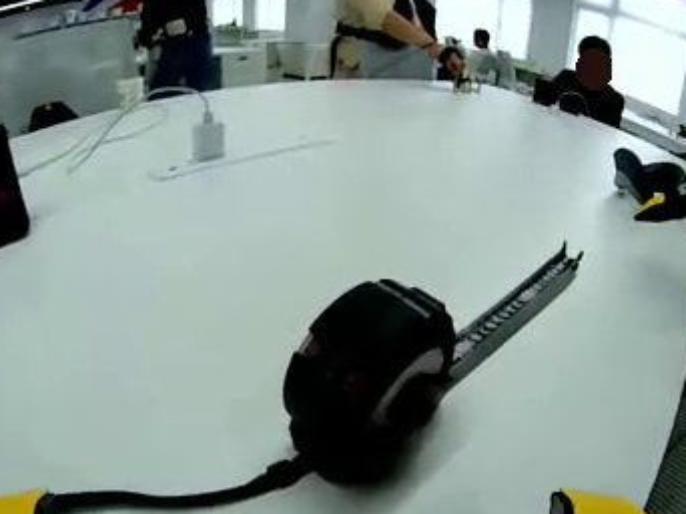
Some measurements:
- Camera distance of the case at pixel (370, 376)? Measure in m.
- Approximately 0.153 m.
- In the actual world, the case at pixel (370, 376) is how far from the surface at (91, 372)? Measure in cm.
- Around 18.6 cm.
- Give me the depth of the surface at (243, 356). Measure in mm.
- The depth is 255 mm.
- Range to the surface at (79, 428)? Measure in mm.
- The depth is 190 mm.
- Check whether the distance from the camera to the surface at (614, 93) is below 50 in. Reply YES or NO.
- NO
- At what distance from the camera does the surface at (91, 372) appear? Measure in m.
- I'd estimate 0.226 m.
